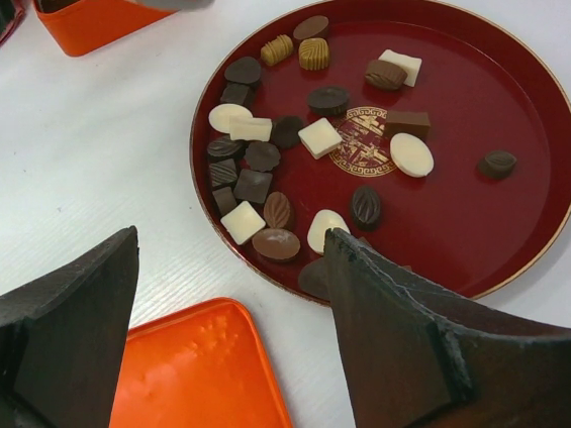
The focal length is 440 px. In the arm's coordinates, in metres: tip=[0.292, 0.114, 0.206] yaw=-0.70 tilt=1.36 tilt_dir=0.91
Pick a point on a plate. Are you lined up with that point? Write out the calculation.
Plate: at (556, 105)
Where the gripper would land if it went straight down: (275, 329)
Offset right in the image ≈ 0.229 m
Offset up in the image ≈ 0.160 m
Image right, in the arm's axes = (cos(yaw), sin(yaw)) = (cos(-0.70), sin(-0.70)) = (0.765, -0.644)
Image up, in the arm's axes = (-sin(yaw), cos(yaw)) = (0.644, 0.765)
Move = offset right · image right + offset up · image up = 0.229 · (0.765, -0.644) + 0.160 · (0.644, 0.765) = (0.278, -0.025) m
Goal = tip + move = (0.292, 0.114) + (0.278, -0.025) = (0.570, 0.089) m
Length of the move = √(0.278² + (-0.025)²) = 0.279 m
Lined up (within 0.02 m)? 0.279 ≥ 0.02, so no
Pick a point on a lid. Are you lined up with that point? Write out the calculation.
Lid: at (202, 367)
Where the gripper would land if it went straight down: (275, 329)
Offset right in the image ≈ -0.054 m
Offset up in the image ≈ -0.026 m
Image right, in the arm's axes = (cos(yaw), sin(yaw)) = (cos(-0.70), sin(-0.70)) = (0.765, -0.644)
Image up, in the arm's axes = (-sin(yaw), cos(yaw)) = (0.644, 0.765)
Move = offset right · image right + offset up · image up = -0.054 · (0.765, -0.644) + (-0.026) · (0.644, 0.765) = (-0.058, 0.015) m
Goal = tip + move = (0.292, 0.114) + (-0.058, 0.015) = (0.234, 0.129) m
Length of the move = √((-0.058)² + 0.015²) = 0.060 m
Lined up (within 0.02 m)? 0.060 ≥ 0.02, so no
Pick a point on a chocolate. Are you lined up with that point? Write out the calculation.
Chocolate: at (320, 137)
Where the gripper would land if it went straight down: (275, 329)
Offset right in the image ≈ 0.045 m
Offset up in the image ≈ 0.150 m
Image right, in the arm's axes = (cos(yaw), sin(yaw)) = (cos(-0.70), sin(-0.70)) = (0.765, -0.644)
Image up, in the arm's axes = (-sin(yaw), cos(yaw)) = (0.644, 0.765)
Move = offset right · image right + offset up · image up = 0.045 · (0.765, -0.644) + 0.150 · (0.644, 0.765) = (0.131, 0.086) m
Goal = tip + move = (0.292, 0.114) + (0.131, 0.086) = (0.423, 0.200) m
Length of the move = √(0.131² + 0.086²) = 0.157 m
Lined up (within 0.02 m)? 0.157 ≥ 0.02, so no
